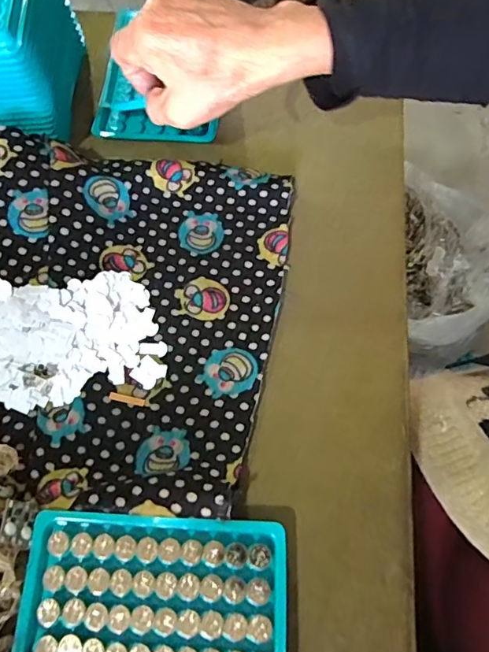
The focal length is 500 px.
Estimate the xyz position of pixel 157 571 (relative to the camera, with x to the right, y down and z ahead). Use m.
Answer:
(-0.045, 0.125, 0.254)

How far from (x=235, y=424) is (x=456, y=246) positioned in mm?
780

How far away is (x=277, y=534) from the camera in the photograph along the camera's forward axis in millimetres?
263

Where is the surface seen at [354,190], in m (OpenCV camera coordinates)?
(0.081, -0.100, 0.373)

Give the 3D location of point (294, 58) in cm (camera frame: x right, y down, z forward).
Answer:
(2.9, -15.9, 29.5)

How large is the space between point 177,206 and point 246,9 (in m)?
0.129

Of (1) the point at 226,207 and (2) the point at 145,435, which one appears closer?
(2) the point at 145,435

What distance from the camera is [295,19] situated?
0.293 m

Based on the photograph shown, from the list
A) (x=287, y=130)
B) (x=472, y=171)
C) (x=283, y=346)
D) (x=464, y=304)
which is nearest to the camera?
(x=283, y=346)

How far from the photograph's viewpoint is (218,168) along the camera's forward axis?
365 millimetres

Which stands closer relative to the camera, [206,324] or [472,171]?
[206,324]

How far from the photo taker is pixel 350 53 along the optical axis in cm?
29.9

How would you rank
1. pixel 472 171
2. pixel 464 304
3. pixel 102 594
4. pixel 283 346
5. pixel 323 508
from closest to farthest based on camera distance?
pixel 102 594 → pixel 323 508 → pixel 283 346 → pixel 464 304 → pixel 472 171

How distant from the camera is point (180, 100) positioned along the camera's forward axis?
1.022 ft

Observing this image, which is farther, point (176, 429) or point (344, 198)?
point (344, 198)

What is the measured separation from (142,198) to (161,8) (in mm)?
117

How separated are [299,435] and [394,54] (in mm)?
231

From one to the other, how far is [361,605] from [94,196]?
0.291 m

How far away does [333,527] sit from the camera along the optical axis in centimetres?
27.9

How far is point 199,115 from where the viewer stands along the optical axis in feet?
1.040

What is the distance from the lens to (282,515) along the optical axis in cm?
28.0

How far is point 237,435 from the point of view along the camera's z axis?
291 millimetres

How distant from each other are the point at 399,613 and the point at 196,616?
105mm
